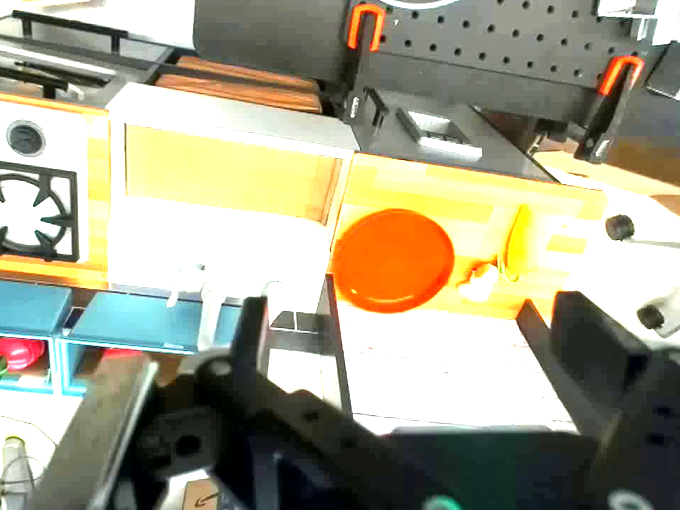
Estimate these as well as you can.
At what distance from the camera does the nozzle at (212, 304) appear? 698 millimetres.
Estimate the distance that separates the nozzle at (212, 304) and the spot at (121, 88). 356 millimetres.
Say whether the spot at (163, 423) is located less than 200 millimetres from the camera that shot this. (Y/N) Y.
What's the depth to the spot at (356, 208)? 751 millimetres.
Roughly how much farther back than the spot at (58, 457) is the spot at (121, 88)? 678 millimetres.
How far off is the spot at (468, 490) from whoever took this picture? 79 millimetres.
